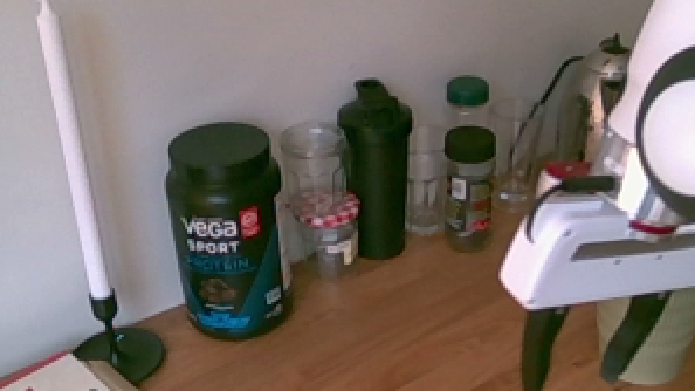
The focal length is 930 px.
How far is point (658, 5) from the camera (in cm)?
61.9
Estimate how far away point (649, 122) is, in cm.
52.1
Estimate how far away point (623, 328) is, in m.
0.763
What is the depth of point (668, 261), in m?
0.708
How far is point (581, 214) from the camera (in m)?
0.638
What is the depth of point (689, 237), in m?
0.710
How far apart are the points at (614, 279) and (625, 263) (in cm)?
1.5
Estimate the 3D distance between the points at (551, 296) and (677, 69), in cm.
20.5
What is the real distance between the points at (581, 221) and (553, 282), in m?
0.049
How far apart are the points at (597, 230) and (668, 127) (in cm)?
15.1
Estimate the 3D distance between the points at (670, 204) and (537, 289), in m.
0.143
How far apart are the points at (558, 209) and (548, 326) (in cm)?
10.0
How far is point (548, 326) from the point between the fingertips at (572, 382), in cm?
9.3
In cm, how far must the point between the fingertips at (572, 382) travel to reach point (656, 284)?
11.0
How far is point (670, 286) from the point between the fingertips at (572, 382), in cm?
11.2
